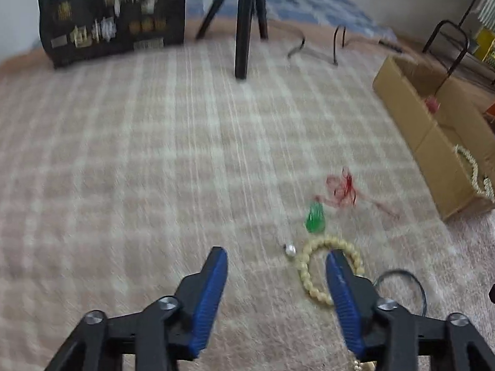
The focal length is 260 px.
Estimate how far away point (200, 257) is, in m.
0.190
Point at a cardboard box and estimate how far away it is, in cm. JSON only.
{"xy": [432, 143], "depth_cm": 26.6}
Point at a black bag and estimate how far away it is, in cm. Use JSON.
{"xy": [115, 6], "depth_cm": 24.1}
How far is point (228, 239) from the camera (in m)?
0.202
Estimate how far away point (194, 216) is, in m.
0.207
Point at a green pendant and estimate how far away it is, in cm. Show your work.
Position in the image: (315, 217)
Edges: (315, 202), (315, 234)
Span in pixels = 234 - 202 = 32 px
Physical span: about 3.0 cm
Depth = focal length * physical span / span in pixels = 260 * 3.0 / 32 = 24.4 cm
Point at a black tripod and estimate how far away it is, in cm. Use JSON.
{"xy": [247, 6], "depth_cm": 26.9}
